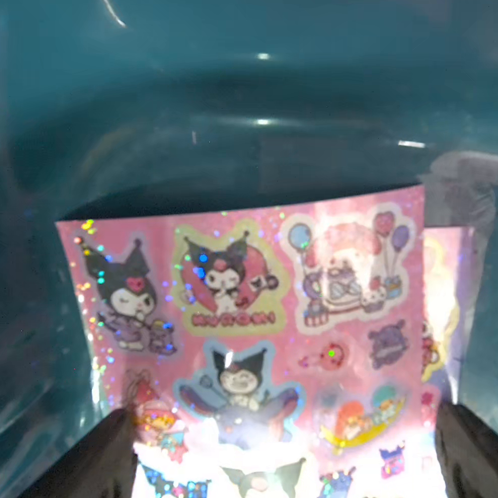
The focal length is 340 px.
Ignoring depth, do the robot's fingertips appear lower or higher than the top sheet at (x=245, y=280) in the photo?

lower

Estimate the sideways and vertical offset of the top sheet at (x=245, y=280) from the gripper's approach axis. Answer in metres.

0.011 metres to the left, then 0.042 metres up

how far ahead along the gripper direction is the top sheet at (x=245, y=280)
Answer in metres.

0.005 metres

